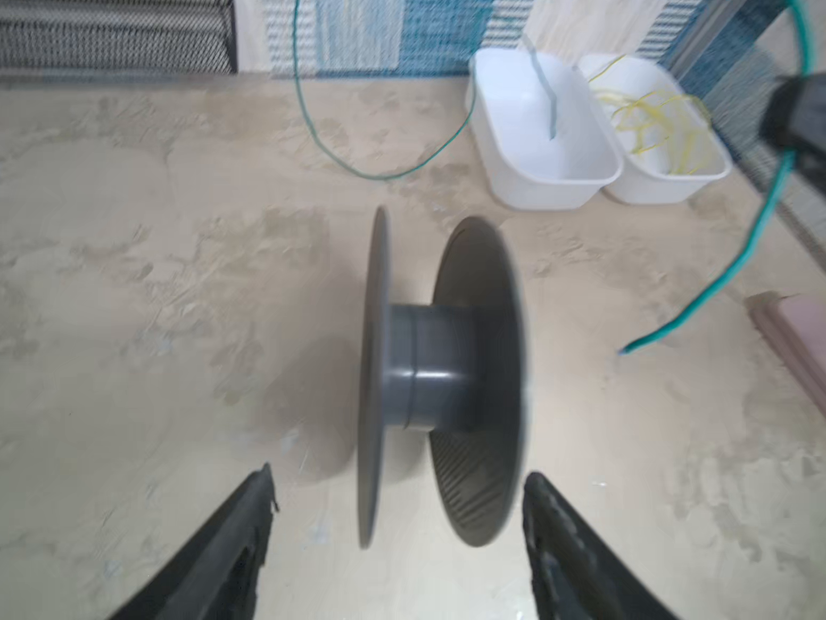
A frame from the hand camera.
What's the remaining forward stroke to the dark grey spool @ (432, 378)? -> 99mm forward.
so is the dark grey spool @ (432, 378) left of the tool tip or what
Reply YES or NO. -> NO
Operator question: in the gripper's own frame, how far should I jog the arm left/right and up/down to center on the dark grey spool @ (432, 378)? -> 22mm right and 46mm down.
